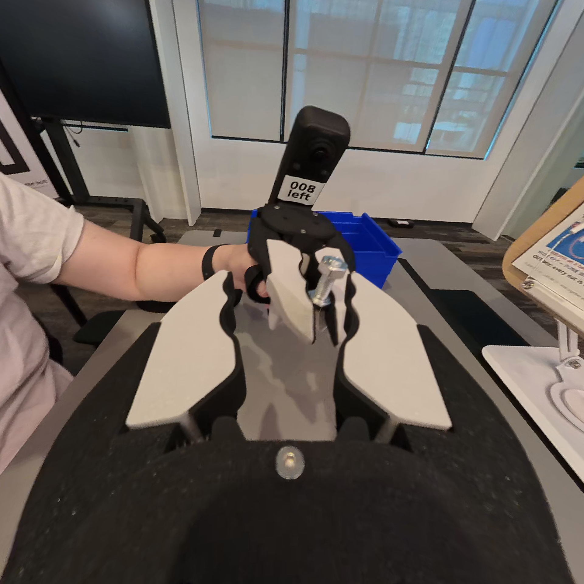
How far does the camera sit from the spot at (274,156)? ~2.56 m
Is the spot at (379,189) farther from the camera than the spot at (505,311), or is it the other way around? the spot at (379,189)
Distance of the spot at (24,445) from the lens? ~0.25 m
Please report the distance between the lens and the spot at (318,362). ~0.36 m
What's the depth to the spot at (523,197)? ~2.66 m
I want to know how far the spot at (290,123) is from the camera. ~2.45 m
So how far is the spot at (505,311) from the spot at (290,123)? ~2.65 m
